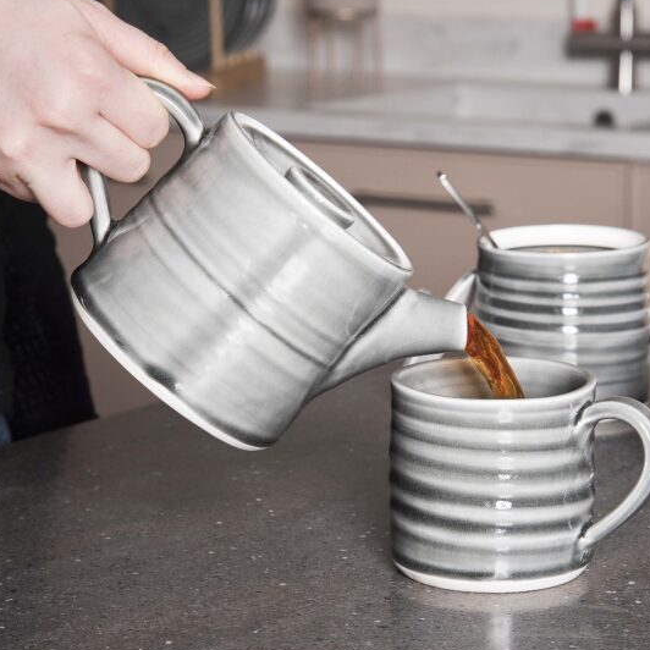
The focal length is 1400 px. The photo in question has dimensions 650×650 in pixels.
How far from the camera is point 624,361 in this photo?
1.01 meters

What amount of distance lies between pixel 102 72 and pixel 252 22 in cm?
257

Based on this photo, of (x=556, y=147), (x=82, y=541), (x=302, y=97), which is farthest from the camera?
(x=302, y=97)

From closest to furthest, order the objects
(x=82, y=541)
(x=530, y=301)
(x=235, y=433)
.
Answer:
(x=235, y=433) < (x=82, y=541) < (x=530, y=301)

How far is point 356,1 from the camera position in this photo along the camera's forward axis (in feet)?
9.97

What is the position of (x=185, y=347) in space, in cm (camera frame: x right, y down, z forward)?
(-7, 1, 67)

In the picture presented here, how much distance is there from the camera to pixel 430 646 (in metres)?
0.67

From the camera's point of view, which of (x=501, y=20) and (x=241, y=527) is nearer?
(x=241, y=527)

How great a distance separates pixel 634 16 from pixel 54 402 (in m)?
1.91

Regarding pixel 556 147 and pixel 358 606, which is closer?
pixel 358 606

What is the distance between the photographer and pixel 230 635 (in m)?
0.69

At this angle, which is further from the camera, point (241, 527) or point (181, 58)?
point (181, 58)

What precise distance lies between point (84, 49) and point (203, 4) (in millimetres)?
2525

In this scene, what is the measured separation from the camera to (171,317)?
2.21 feet

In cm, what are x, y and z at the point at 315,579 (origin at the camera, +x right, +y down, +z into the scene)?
(0, 14, 75)

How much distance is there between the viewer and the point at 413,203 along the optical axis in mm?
2390

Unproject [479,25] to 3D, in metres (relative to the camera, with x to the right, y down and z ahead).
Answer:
(0.34, -0.66, 3.07)

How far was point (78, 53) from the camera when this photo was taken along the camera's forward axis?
2.26 feet

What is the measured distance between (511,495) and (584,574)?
78 millimetres

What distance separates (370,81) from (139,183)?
73cm

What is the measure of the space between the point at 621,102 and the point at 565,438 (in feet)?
7.16

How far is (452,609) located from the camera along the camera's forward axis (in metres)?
0.71

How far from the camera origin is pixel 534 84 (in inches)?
116
